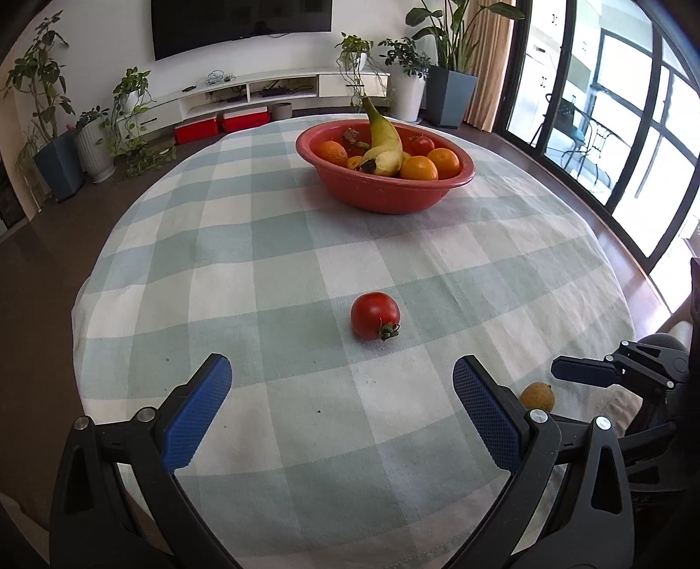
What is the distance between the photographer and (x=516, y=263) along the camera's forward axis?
23.4cm

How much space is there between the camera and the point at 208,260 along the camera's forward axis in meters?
0.22

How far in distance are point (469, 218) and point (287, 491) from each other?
0.985 ft

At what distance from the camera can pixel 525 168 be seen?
162.4cm

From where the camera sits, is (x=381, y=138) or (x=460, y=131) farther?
(x=460, y=131)

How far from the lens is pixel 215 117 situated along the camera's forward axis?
1.57 metres

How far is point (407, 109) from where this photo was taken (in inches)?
70.21

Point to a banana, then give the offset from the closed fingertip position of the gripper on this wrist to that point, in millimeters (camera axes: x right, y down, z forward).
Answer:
(385,140), offset (51, -194, 146)

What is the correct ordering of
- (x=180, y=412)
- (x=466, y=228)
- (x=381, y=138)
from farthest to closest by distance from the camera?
(x=381, y=138), (x=466, y=228), (x=180, y=412)

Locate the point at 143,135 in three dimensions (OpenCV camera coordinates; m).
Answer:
(-1.461, -1.070, 1.388)

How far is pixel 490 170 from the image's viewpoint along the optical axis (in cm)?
37.5

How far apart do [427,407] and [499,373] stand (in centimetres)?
6.3

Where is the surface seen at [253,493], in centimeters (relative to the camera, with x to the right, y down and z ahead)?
(-4.8, 11.7, 10.9)

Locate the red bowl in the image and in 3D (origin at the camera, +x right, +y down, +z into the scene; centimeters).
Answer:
[385, 193], at (3.9, -7.6, 22.5)

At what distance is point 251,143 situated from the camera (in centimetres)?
39.5

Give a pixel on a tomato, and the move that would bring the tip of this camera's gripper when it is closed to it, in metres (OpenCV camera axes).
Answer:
(375, 315), offset (0.021, -0.013, 0.032)

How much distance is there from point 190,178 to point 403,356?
1.133ft

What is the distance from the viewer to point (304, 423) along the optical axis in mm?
140

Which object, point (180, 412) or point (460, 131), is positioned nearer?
point (180, 412)

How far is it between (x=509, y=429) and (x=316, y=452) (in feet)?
0.35

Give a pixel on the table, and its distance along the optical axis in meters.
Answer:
(263, 245), 0.234 meters
